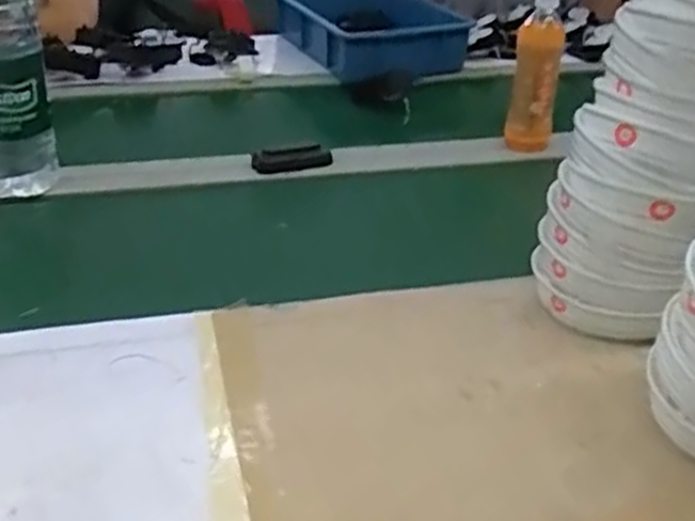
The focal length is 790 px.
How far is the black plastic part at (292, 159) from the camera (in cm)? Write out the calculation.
Opposite edges: (251, 164), (332, 155)
True span ≈ 11.1 cm
Span in the image = √((332 − 251)² + (164 − 155)²) = 81 px
Distance from the camera = focal length × true span / span in the image = 790 × 11.1 / 81 = 108.3 cm
